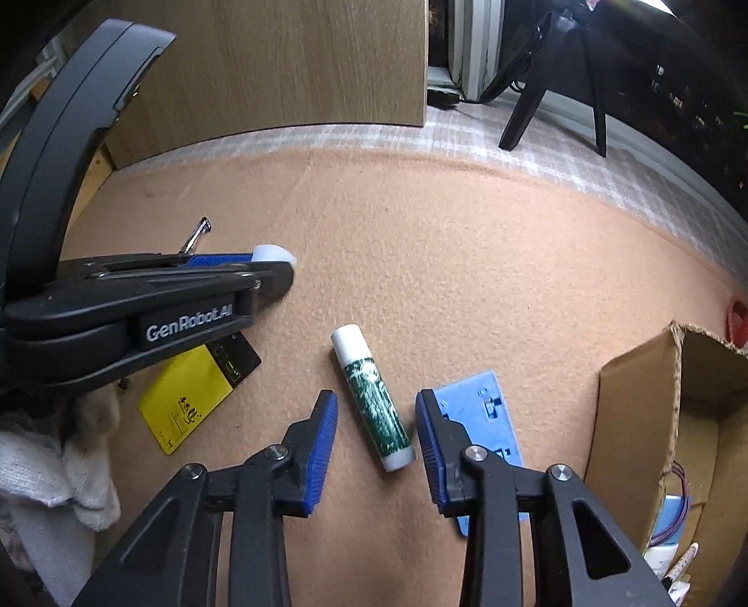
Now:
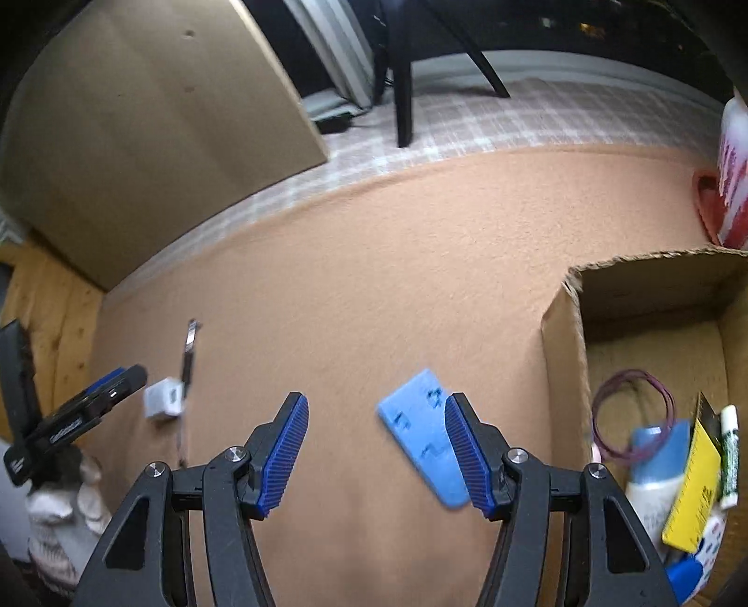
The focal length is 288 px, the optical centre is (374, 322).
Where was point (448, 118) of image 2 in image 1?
[549, 146]
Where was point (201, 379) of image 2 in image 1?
hidden
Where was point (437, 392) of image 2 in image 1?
[496, 402]
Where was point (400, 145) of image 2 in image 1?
[501, 146]
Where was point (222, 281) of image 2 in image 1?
[258, 192]
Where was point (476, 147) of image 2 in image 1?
[571, 183]
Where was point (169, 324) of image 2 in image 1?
[173, 218]
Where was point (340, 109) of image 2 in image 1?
[446, 89]
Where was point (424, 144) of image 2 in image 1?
[524, 156]
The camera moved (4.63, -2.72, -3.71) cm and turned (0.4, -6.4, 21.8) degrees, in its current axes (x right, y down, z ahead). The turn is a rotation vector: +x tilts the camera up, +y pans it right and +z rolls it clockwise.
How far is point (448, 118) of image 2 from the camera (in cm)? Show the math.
In image 1: (549, 146)
Lens distortion: too large to triangulate
Depth by eye ≈ 23.3 cm
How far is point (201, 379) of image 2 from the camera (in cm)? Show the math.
In image 1: hidden, so can't triangulate
Depth by eye ≈ 23.1 cm
